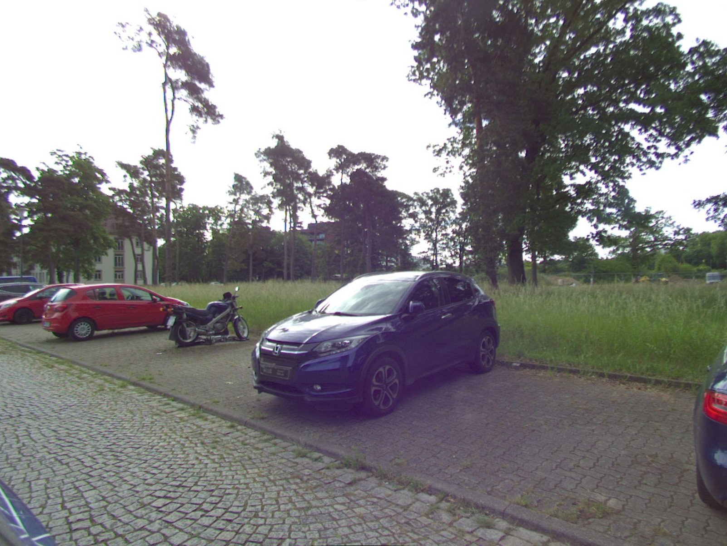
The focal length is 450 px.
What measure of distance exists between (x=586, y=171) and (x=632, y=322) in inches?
854

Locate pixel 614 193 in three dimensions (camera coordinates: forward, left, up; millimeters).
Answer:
(25472, -14105, 4368)

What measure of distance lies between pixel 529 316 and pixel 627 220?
22.4 metres

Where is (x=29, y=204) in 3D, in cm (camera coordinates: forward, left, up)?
(5341, 3930, 776)

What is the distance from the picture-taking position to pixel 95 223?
194 feet

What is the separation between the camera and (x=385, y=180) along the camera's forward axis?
62321mm

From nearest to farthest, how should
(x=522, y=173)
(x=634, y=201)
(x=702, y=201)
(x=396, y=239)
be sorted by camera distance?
(x=702, y=201)
(x=522, y=173)
(x=634, y=201)
(x=396, y=239)

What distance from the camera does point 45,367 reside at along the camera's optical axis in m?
8.64

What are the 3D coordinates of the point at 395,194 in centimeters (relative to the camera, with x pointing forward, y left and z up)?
(5869, -427, 990)

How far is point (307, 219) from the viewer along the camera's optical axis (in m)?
66.0

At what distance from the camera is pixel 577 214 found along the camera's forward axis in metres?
29.2

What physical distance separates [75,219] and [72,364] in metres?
47.8

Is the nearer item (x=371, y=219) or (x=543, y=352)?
(x=543, y=352)

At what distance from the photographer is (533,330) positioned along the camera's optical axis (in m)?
8.46

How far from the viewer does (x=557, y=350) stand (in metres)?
7.75

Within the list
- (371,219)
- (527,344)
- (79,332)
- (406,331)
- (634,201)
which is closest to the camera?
(406,331)

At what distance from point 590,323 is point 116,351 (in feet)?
33.4

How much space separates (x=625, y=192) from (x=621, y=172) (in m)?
1.20

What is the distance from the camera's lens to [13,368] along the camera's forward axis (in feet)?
27.3

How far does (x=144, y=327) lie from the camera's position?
13.2 meters

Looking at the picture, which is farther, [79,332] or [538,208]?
[538,208]

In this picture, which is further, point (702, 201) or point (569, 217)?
point (569, 217)

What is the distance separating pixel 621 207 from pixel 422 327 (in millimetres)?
25068
